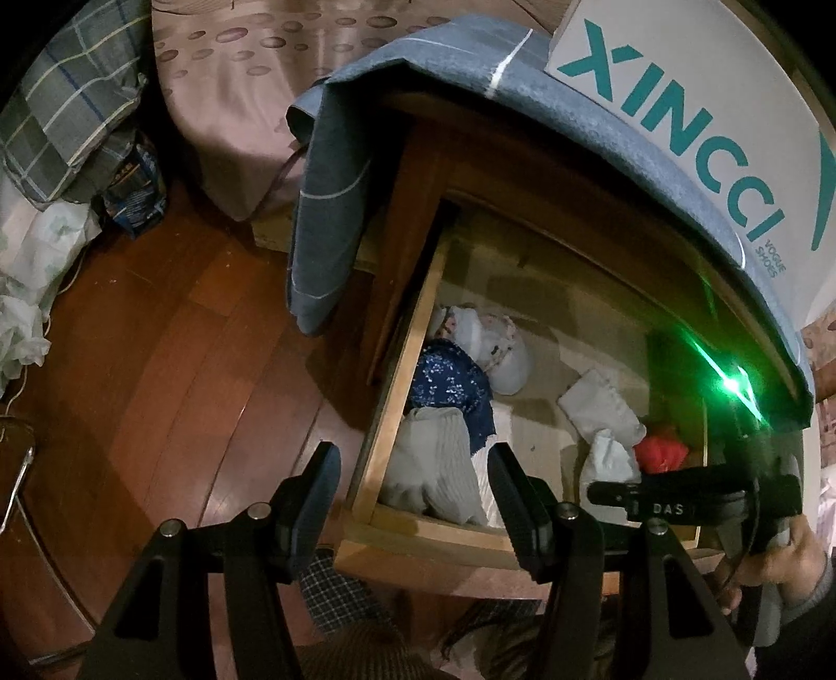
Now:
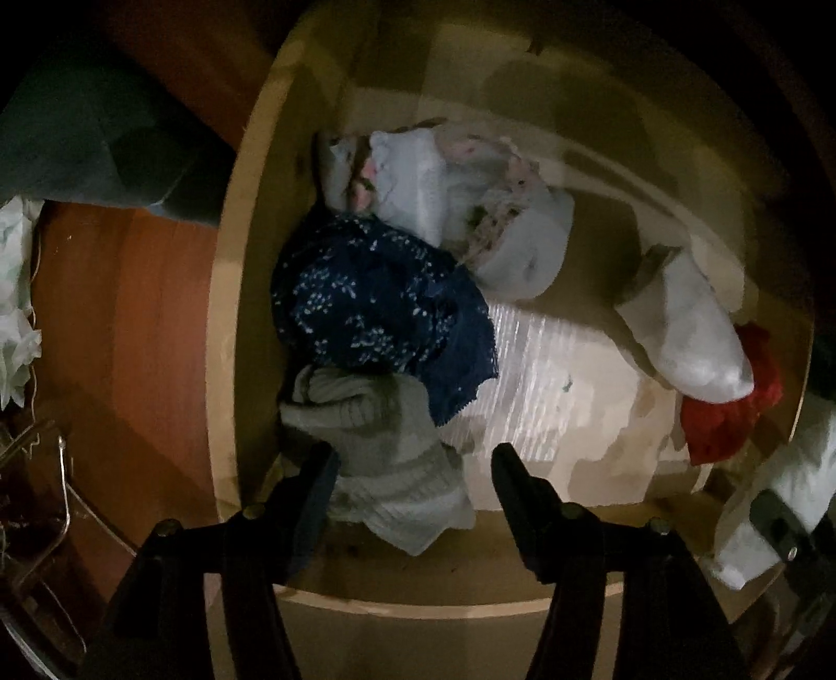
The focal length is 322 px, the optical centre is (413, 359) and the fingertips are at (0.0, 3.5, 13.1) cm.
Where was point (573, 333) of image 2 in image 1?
[533, 419]
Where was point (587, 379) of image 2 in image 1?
[542, 445]
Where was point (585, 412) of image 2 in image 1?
[544, 465]
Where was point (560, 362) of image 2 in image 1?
[528, 434]
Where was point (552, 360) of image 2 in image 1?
[523, 432]
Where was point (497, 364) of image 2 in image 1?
[495, 428]
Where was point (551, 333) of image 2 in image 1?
[522, 417]
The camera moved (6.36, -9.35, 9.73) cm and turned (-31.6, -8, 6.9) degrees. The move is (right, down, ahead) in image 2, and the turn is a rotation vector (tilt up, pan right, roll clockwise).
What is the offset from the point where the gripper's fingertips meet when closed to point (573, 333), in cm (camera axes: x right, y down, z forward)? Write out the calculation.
Same point in image 1: (533, 419)
Lens distortion: small
With the camera's turn undone = (533, 419) rotated by (31.6, 8, -6.9) degrees = (594, 212)
Disparity in y = 212 - 333 = -121 px
Pixels from centre = 212 - 359 = -147 px
Depth = (focal length * move down - pixels from centre * move ahead) / disparity = (322 * (-9.35) - (-147) * 9.73) / (-121) = (-3010.7 - (-1430.31)) / (-121) = -1580.39 / (-121) = 13.1 cm
Right of the camera ~ 7.2 cm
Down from the camera ~ -1.1 cm
Offset = (right, down, depth) - fingertips = (7.2, -1.1, 13.1) - (0.0, 3.5, 13.1) = (7.2, -4.6, 0.0) cm
If I closed now, would that point be between the fingertips? no
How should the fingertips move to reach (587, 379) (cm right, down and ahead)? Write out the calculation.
Same point in image 1: (542, 445)
Lens distortion: large, but it has little effect on this depth
With the camera's turn undone = (542, 445) rotated by (31.6, 8, -6.9) degrees = (601, 241)
Disparity in y = 241 - 379 = -138 px
Pixels from centre = 241 - 359 = -118 px
Depth = (focal length * move down - pixels from centre * move ahead) / disparity = (322 * (-9.35) - (-118) * 9.73) / (-138) = (-3010.7 - (-1148.14)) / (-138) = -1862.56 / (-138) = 13.5 cm
Right of the camera ~ 8.1 cm
Down from the camera ~ 1.0 cm
Offset = (right, down, depth) - fingertips = (8.1, 1.0, 13.5) - (0.0, 3.5, 13.1) = (8.1, -2.5, 0.4) cm
If I closed now, would that point be between the fingertips? no
